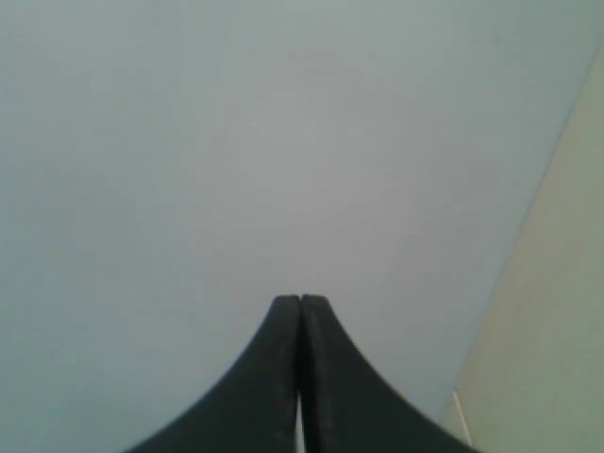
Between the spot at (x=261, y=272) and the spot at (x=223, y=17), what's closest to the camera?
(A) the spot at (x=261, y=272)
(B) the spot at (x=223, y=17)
B
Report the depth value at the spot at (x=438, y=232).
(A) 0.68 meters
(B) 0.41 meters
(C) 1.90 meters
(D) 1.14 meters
A
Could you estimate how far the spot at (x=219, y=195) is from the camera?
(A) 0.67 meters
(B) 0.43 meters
A
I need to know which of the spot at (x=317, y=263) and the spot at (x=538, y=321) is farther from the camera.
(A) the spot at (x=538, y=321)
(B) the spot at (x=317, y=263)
B
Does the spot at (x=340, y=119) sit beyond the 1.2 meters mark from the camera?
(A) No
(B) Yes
A
